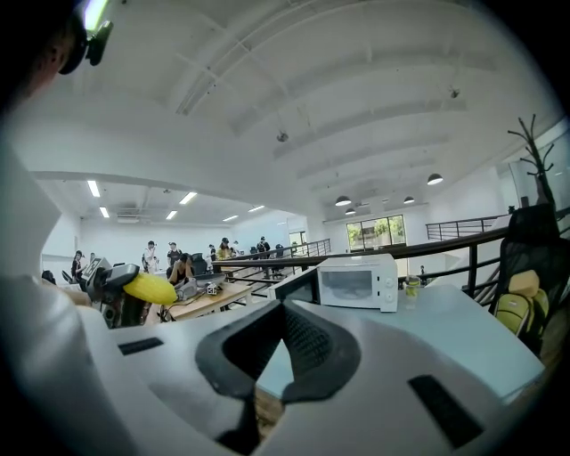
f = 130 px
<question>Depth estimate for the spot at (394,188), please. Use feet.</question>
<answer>17.7 ft</answer>
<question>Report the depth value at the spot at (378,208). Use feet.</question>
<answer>19.5 ft</answer>
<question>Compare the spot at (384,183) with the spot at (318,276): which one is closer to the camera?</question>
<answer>the spot at (318,276)</answer>
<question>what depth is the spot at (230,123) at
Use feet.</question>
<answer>7.1 ft</answer>
